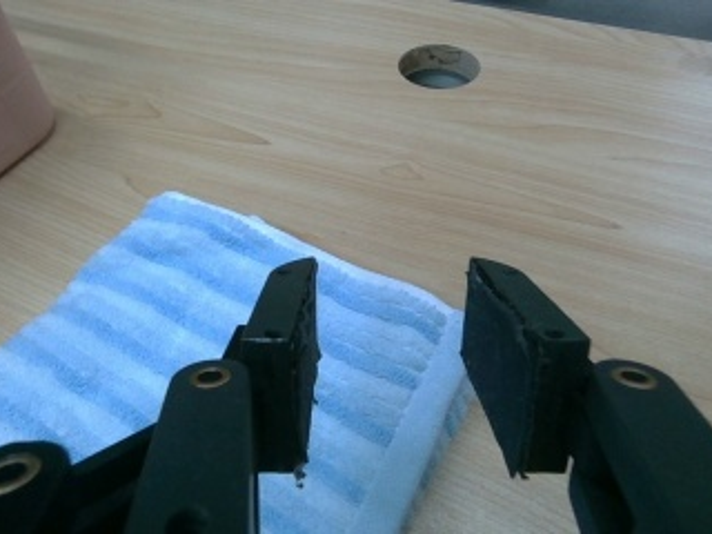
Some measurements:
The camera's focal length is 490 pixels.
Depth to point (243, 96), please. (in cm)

28.4cm

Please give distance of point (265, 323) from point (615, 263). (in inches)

7.0in

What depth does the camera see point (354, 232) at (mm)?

218mm

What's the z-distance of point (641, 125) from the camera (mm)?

258mm

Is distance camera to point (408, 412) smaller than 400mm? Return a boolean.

true

